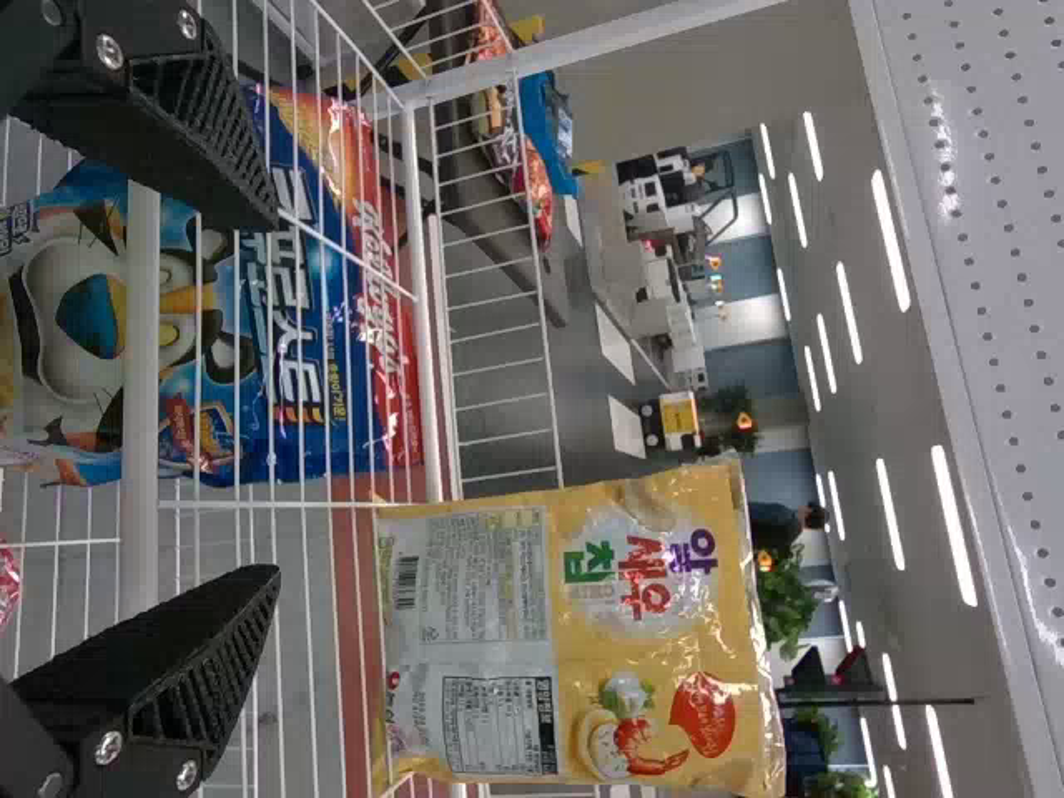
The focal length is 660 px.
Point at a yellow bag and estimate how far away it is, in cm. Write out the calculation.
Position in the image: (574, 635)
Edges: (386, 646), (761, 630)
Apparent size = √((761 - 386)² + (646 - 630)²) = 375 px
Real size ≈ 21.6 cm
Distance from the camera = focal length · real size / apparent size = 660 · 21.6 / 375 = 38.0 cm
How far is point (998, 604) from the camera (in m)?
0.364
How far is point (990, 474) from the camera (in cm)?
37.6
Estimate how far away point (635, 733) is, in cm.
35.2
